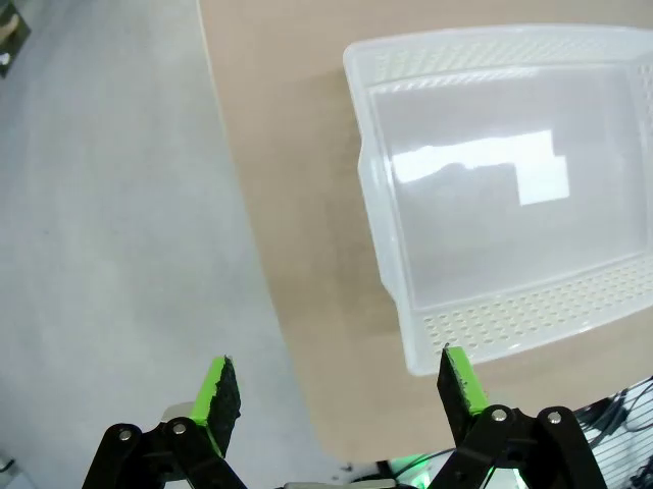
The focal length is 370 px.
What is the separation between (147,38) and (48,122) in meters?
0.57

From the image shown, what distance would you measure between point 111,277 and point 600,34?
154.7 cm

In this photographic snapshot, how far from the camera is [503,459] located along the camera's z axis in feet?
0.28

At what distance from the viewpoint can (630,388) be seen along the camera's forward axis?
440 mm

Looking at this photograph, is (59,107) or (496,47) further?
(59,107)

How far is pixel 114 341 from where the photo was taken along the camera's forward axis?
136.2 cm

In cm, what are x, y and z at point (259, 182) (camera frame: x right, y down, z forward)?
(-5.3, -5.3, 28.8)

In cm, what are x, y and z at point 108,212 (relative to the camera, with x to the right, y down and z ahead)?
(-82.0, -14.1, 122.7)

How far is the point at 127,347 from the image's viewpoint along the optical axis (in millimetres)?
1362

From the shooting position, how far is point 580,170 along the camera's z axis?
0.26m

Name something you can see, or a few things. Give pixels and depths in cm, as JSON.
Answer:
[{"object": "basket", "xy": [509, 315], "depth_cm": 25.9}]

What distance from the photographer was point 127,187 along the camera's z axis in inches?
47.12

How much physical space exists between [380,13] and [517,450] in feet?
0.95

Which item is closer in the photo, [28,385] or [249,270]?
[249,270]

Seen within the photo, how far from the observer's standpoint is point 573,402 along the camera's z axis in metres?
0.31

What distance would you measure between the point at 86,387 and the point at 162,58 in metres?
1.51

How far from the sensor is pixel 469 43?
19.6 centimetres

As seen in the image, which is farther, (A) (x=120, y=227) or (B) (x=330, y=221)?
(A) (x=120, y=227)
